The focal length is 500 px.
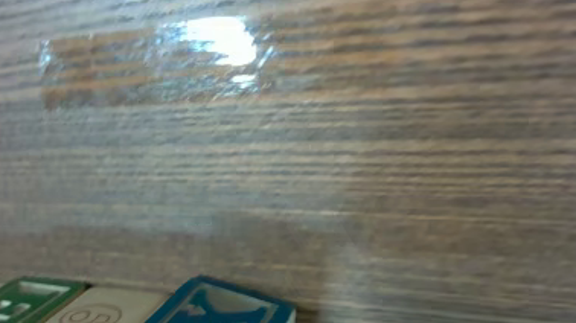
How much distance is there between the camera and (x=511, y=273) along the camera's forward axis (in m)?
0.102

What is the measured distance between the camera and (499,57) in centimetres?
9.2

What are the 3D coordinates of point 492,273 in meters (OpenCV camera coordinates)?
(0.043, 0.024, 0.103)

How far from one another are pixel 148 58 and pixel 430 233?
75mm

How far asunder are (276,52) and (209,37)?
0.016 m

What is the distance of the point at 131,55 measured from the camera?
11.8cm

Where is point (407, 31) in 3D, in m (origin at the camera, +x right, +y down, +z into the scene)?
(0.023, -0.025, 0.096)

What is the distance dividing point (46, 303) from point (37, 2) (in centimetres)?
8.1

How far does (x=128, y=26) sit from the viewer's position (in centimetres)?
11.6

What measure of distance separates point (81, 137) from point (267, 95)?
0.055 m

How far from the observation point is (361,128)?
10.4 cm

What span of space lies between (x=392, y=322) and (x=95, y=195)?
0.084 metres

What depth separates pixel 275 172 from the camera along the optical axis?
0.114 metres

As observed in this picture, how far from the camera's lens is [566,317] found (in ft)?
0.331

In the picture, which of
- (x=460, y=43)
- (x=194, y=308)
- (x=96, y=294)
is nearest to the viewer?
(x=460, y=43)

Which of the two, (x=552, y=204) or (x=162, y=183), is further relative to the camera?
(x=162, y=183)

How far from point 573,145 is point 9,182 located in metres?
0.145

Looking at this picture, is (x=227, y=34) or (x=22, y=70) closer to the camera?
(x=227, y=34)

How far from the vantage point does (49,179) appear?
0.453 ft

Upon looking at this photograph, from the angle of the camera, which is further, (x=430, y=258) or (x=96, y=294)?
(x=96, y=294)

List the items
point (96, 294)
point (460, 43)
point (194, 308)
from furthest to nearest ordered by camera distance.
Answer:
1. point (96, 294)
2. point (194, 308)
3. point (460, 43)

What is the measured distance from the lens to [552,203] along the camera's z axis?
0.096 metres

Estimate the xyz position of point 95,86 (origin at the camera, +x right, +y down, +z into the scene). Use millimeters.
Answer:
(-48, -19, 123)
